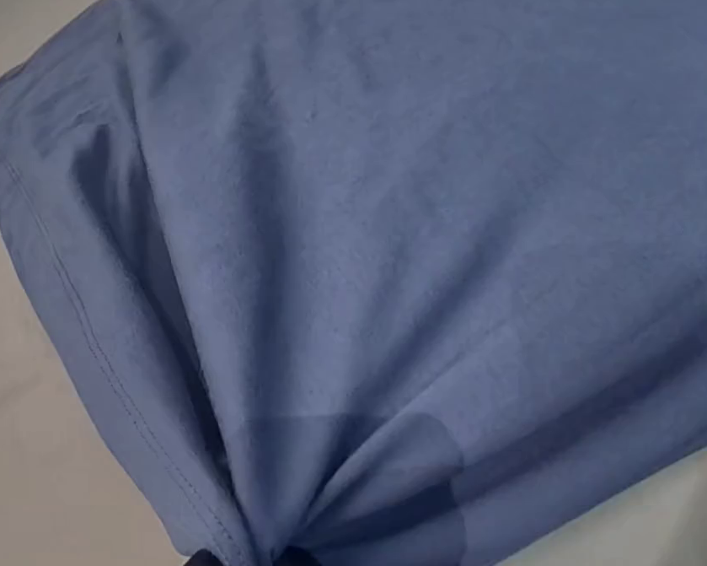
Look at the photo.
the point at (539, 455) distance from viewpoint = 4.7 inches.
the point at (449, 69) distance from lens = 7.3 inches.
camera range to the point at (542, 28) = 7.5 inches.
spatial distance the point at (449, 69) to the point at (261, 46) = 3.4 inches.
nearest pick (the point at (261, 46), the point at (439, 553)) = The point at (439, 553).
distance the point at (300, 141) to the point at (542, 28) = 4.9 inches.
